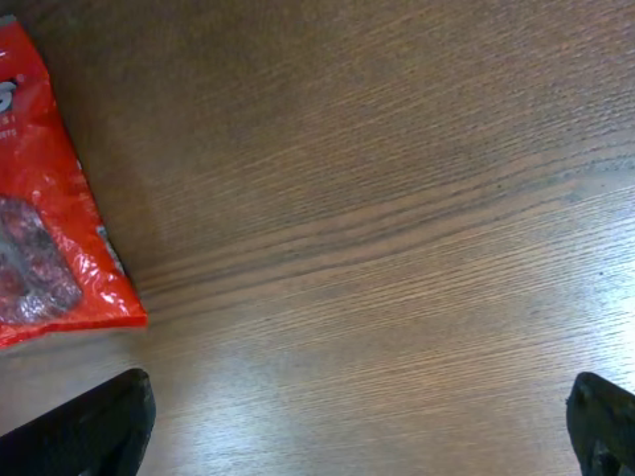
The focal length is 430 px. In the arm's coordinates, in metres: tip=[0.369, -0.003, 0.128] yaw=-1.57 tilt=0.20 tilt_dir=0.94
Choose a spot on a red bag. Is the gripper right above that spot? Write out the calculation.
Red bag: at (42, 275)
Going straight down, the gripper lands at: (402, 224)
Error right in the picture ~ -0.198 m
Error up in the picture ~ -0.033 m
Picture right, in the arm's axes = (cos(yaw), sin(yaw)) = (cos(-1.57), sin(-1.57)) = (0.001, -1.000)
Picture up, in the arm's axes = (-sin(yaw), cos(yaw)) = (1.000, 0.001)
Move = error right * picture right + error up * picture up = -0.198 * (0.001, -1.000) + (-0.033) * (1.000, 0.001) = (-0.033, 0.198) m
Goal = tip + move = (0.369, -0.003) + (-0.033, 0.198) = (0.336, 0.195) m
Length of the move = sqrt((-0.033)**2 + 0.198**2) = 0.201 m
Lined up (within 0.02 m)? 0.201 >= 0.02, so no
